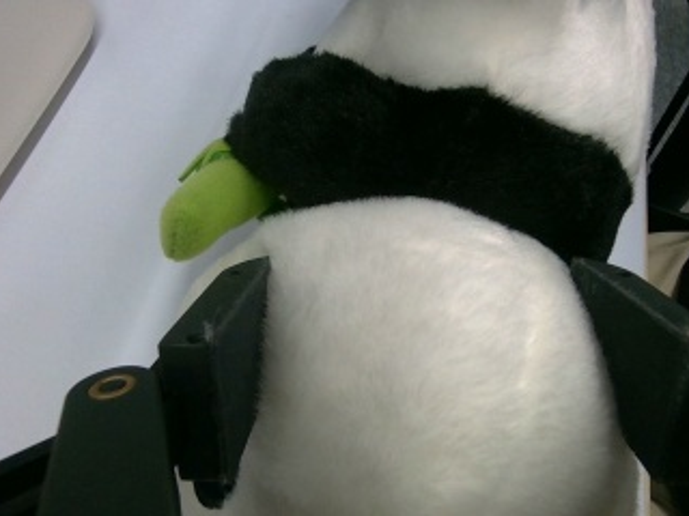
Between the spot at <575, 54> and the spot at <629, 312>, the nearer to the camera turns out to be the spot at <629, 312>.
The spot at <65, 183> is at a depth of 9.4 inches.
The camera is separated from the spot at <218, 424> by 2.8 inches.
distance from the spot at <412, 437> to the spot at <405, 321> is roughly 0.8 inches
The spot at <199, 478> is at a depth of 2.9 inches.
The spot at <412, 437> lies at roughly 3.0 inches from the camera.
